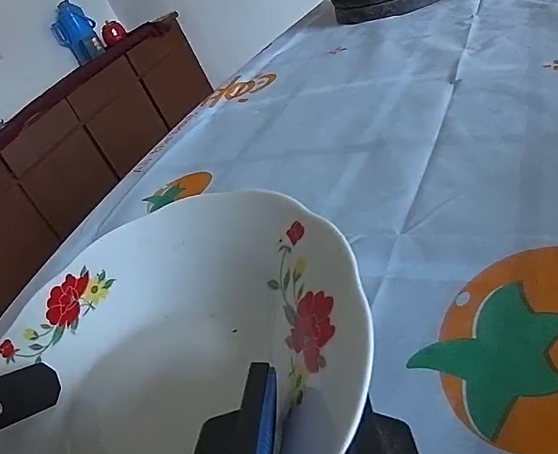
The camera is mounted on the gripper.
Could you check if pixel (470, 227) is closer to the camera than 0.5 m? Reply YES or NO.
YES.
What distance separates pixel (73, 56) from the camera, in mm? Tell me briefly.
Relative to the camera, pixel (73, 56) sits at a depth of 2325 mm.
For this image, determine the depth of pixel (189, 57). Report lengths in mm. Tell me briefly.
In this image, the depth of pixel (189, 57) is roughly 2425 mm.
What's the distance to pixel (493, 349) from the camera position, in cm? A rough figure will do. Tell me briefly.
The distance between the lens and pixel (493, 349) is 15 cm.
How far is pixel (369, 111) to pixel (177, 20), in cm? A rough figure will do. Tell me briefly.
The segment joining pixel (369, 111) and pixel (177, 20) has a length of 234 cm.
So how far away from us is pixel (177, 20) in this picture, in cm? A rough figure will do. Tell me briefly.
The depth of pixel (177, 20) is 234 cm.
